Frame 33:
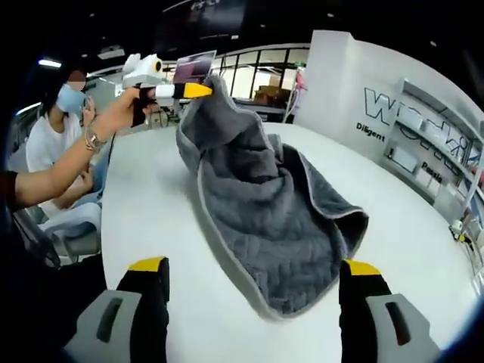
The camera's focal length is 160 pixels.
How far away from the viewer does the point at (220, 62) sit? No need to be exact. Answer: 461 centimetres
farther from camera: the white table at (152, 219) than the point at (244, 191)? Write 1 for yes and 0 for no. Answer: 0
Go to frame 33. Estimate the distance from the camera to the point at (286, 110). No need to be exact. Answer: 259 centimetres
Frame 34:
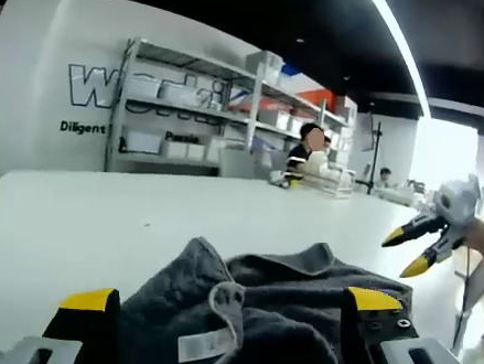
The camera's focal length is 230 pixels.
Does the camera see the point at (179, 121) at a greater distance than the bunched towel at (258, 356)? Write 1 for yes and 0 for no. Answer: 1
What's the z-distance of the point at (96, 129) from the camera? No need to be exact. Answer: 216 centimetres
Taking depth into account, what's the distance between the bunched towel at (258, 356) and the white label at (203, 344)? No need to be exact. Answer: 5 centimetres
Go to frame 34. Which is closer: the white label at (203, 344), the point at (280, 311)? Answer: the white label at (203, 344)
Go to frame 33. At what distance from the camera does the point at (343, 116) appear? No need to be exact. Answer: 210 centimetres
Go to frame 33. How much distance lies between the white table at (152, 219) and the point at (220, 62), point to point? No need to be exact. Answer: 658 centimetres
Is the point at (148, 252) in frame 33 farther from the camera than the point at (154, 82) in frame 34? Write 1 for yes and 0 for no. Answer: 0
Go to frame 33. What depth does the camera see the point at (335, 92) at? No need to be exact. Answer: 200 centimetres
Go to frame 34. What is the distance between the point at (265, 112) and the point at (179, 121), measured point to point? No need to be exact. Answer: 123 centimetres
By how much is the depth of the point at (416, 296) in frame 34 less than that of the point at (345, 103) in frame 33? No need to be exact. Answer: 168 centimetres
